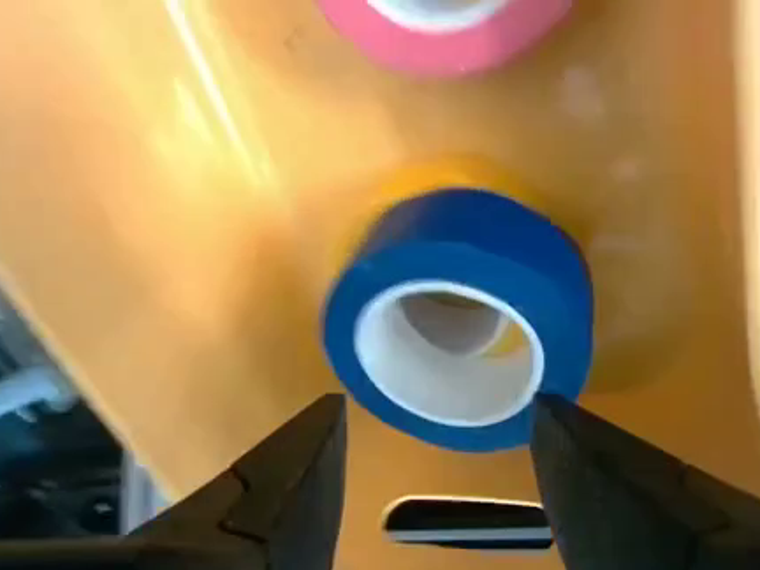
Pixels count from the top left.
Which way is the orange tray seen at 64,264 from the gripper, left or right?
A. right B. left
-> B
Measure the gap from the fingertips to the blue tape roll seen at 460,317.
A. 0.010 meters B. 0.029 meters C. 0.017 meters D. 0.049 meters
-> D
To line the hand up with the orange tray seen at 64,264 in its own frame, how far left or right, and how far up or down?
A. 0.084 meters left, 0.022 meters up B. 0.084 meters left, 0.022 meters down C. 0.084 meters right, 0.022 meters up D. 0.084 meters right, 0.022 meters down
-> A
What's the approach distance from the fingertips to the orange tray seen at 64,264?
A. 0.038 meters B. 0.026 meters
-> B
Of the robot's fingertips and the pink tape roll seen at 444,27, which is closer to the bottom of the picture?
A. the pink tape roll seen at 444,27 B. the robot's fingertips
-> B
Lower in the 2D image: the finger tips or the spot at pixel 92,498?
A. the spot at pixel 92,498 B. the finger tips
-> A
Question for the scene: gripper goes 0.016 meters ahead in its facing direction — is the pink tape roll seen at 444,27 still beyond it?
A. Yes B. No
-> A
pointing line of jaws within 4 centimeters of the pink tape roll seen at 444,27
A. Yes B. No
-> B
